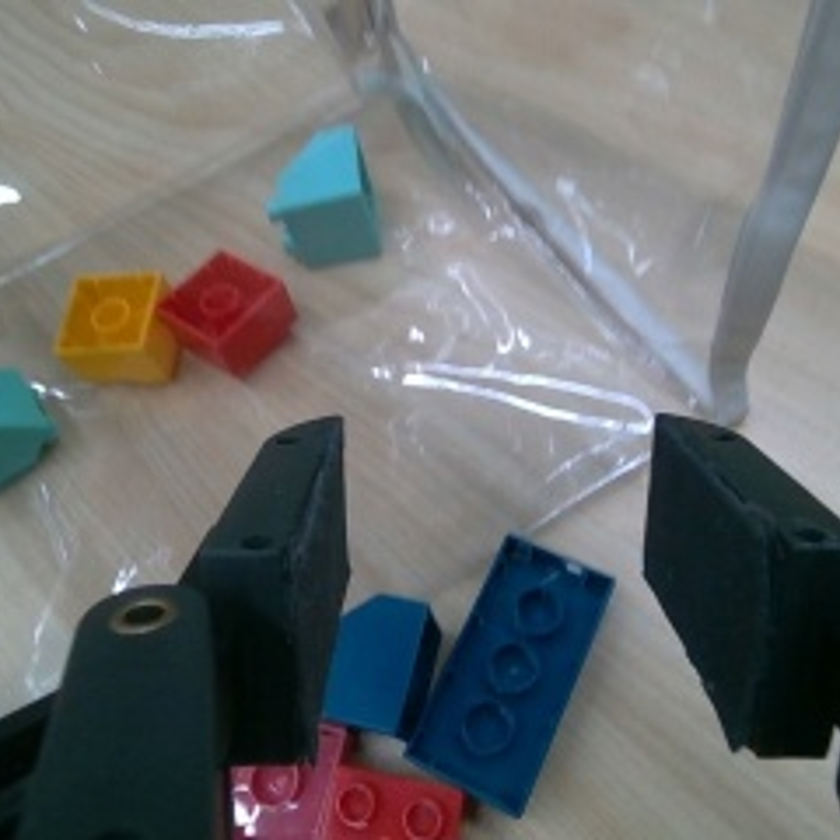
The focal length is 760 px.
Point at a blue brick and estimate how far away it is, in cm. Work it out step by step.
Position in the image: (512, 673)
Edge pixels: (456, 785), (569, 560)
Apparent size = √((569 - 456)² + (785 - 560)²) = 252 px
True size ≈ 6.3 cm
Depth = focal length · true size / apparent size = 760 · 6.3 / 252 = 19.0 cm
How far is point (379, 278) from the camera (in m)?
0.270
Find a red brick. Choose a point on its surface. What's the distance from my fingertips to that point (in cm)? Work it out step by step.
Where the fingertips would meet: at (496, 464), depth ≈ 11.2 cm
Red brick: at (225, 309), depth ≈ 24.3 cm
Ahead = object depth - fingertip depth = 24.3 - 11.2 = 13.1 cm
Right of the fingertips ≈ -7.6 cm
Down from the fingertips ≈ -4.2 cm
Total distance = √(ahead² + right² + down²) = √(13.1² + (-7.6)² + (-4.2)²) = 15.7 cm
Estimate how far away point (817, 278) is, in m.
0.250
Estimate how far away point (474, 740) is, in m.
0.188
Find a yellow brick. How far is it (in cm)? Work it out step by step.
Position in the image: (117, 327)
Edge pixels: (117, 274), (117, 383)
Apparent size = 383 - 274 = 109 px
True size ≈ 3.6 cm
Depth = focal length · true size / apparent size = 760 · 3.6 / 109 = 25.1 cm
